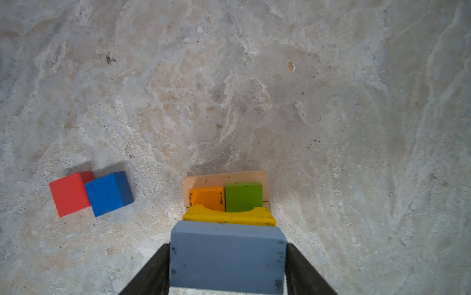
Of the green brick at pixel column 244, row 195 and the small dark-blue wooden cube at pixel column 108, row 191, the object located farther from the end-effector's fingertips is the small dark-blue wooden cube.
Vertical direction in the photo, the light-blue brick at pixel column 226, row 257 to the small dark-blue wooden cube at pixel column 108, row 191: up.
Which way the orange brick at pixel column 210, row 197 moves to reach the small dark-blue wooden cube at pixel column 108, row 191, left or right in the image: left.
the depth move for the small dark-blue wooden cube at pixel column 108, row 191 to reach the light-blue brick at pixel column 226, row 257, relative to the camera, is closer
the light-blue brick at pixel column 226, row 257 is the destination; in depth from the camera, the orange brick at pixel column 210, row 197 goes closer
Since the light-blue brick at pixel column 226, row 257 won't move, the small dark-blue wooden cube at pixel column 108, row 191 must go to the right in the image to meet it.
